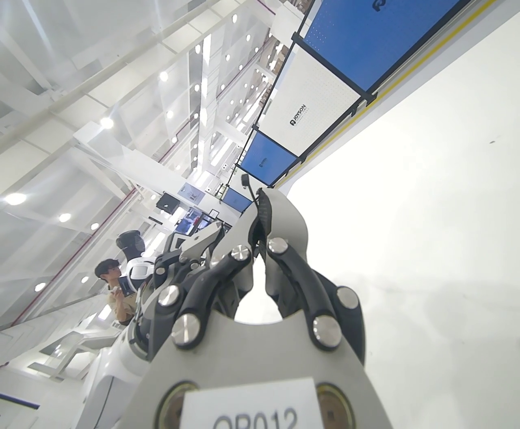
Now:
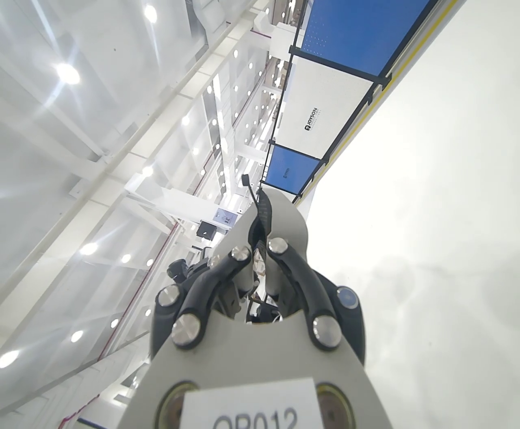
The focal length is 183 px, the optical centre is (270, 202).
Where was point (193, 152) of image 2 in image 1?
[167, 115]
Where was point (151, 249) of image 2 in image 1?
[98, 212]
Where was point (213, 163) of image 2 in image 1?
[187, 133]
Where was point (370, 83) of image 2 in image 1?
[358, 96]
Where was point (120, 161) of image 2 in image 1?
[72, 103]
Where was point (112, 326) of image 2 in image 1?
[36, 289]
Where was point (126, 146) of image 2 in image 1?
[84, 86]
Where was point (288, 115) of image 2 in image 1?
[276, 103]
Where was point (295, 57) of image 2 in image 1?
[296, 45]
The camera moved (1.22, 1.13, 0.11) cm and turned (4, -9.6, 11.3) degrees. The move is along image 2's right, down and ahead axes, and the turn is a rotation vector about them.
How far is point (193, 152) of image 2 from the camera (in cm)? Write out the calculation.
In image 1: (167, 115)
Lens distortion: small
With the camera's turn undone = (167, 115) rotated by (-4, 9.6, -11.3) degrees = (194, 153)
Shift in x = 194 − 193 = 1 px, too small to triangulate
Depth ≈ 461.2 cm
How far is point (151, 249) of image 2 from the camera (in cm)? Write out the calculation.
In image 1: (98, 212)
Lens distortion: small
With the camera's turn undone = (98, 212) rotated by (-4, 9.6, -11.3) degrees = (152, 250)
Shift in x = 152 − 151 = 1 px, too small to triangulate
Depth ≈ 460.7 cm
